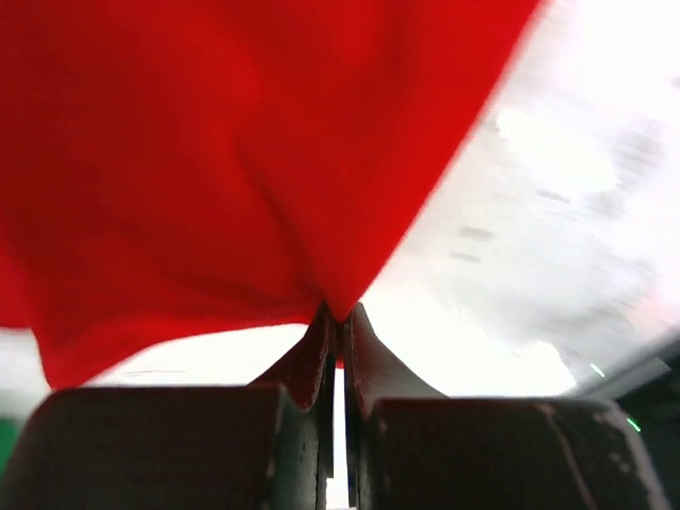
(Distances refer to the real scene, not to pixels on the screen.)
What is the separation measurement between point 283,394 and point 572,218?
145mm

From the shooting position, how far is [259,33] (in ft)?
0.294

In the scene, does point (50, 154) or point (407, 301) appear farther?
point (407, 301)

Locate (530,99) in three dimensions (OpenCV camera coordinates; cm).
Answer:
(4.9, -4.2, 11.1)

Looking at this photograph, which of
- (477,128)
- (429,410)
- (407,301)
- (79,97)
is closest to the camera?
(429,410)

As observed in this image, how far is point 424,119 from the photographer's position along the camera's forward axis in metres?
0.108

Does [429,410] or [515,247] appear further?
[515,247]

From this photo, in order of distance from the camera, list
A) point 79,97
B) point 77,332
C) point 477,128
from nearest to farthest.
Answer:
point 79,97, point 477,128, point 77,332

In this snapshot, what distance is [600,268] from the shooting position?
17.7 centimetres

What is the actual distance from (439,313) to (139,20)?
14.7 centimetres

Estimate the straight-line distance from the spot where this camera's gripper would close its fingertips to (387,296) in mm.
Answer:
24

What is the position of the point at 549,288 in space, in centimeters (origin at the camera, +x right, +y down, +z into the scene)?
(8.9, 1.4, 18.2)

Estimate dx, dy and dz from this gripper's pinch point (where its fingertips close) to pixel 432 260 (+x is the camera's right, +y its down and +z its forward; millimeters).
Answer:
(34, -17, 4)

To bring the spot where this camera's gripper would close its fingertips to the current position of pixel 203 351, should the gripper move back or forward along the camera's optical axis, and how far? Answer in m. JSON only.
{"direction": "forward", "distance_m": 0.020}

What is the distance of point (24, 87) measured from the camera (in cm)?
8.9

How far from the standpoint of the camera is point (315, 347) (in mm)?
98

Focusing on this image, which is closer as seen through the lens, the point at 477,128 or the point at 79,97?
the point at 79,97

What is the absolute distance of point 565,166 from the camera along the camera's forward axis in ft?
0.428

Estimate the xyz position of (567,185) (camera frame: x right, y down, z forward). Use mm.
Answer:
(73, -23, 137)

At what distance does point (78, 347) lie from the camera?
0.145 m

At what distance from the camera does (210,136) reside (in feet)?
0.341

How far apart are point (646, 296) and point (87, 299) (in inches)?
9.55

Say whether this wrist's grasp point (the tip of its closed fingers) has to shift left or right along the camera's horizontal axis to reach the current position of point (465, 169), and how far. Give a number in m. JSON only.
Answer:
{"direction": "right", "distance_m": 0.038}

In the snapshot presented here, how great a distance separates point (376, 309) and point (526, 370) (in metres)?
0.127

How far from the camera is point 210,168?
0.109 metres

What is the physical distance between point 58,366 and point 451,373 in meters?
0.181

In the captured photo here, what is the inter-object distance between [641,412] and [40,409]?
1.183 feet
